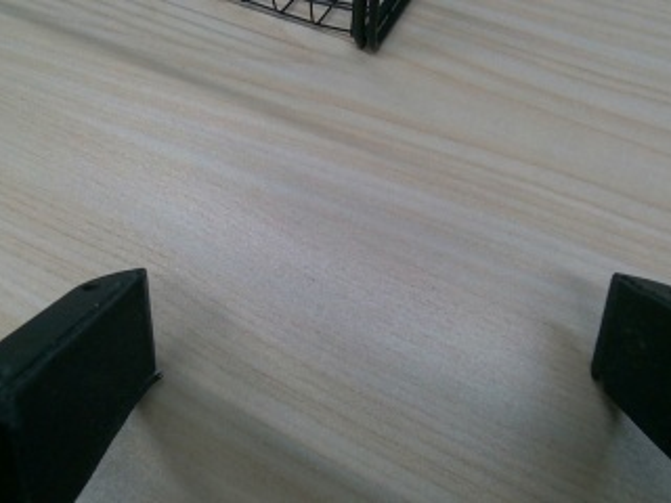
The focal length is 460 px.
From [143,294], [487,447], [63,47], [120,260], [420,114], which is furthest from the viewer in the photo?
[63,47]

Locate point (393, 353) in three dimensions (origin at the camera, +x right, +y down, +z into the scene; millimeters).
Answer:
(17, 30, 136)

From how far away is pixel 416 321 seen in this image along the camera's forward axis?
141 millimetres

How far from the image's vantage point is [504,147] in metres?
0.170

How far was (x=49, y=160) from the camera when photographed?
0.172 metres

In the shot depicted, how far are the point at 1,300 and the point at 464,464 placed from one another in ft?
0.498

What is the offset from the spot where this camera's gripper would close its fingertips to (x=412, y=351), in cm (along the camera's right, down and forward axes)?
(1.6, 2.3, 2.4)

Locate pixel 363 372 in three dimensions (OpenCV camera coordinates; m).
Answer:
(0.008, 0.035, 0.134)

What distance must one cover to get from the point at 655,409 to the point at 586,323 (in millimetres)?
58

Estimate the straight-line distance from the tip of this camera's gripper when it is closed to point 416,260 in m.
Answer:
0.042

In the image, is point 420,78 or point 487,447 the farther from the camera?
point 420,78

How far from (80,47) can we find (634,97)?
0.234 meters

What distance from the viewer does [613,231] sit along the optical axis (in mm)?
154

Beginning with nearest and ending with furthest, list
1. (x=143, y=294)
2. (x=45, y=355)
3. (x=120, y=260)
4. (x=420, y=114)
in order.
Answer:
(x=45, y=355)
(x=143, y=294)
(x=120, y=260)
(x=420, y=114)

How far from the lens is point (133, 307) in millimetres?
86

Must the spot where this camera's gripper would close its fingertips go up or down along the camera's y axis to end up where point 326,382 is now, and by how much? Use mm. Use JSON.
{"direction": "down", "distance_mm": 32}

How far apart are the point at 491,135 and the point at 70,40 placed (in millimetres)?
188

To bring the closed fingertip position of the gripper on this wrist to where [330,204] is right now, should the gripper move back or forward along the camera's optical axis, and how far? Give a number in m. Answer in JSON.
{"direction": "forward", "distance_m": 0.048}

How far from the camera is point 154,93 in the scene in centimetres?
18.6

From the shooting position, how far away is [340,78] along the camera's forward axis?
0.615 ft

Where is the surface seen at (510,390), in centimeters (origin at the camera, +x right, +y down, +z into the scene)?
(5.0, 4.0, 13.1)

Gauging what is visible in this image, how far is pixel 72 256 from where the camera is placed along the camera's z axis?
15.3cm

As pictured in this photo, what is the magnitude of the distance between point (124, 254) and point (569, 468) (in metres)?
0.149

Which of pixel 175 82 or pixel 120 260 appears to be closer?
pixel 120 260

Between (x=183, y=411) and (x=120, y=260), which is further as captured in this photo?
(x=120, y=260)

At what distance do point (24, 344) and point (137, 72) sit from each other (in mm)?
161

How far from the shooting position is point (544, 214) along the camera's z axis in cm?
15.7
